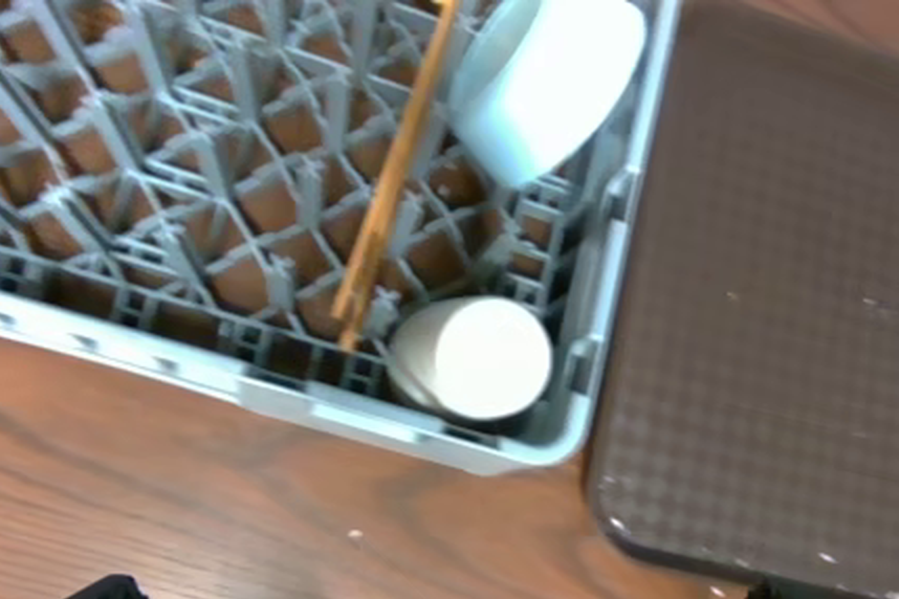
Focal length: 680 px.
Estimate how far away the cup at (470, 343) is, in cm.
33.2
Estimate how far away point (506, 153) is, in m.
0.36
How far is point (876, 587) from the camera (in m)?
0.46
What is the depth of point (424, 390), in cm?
34.7
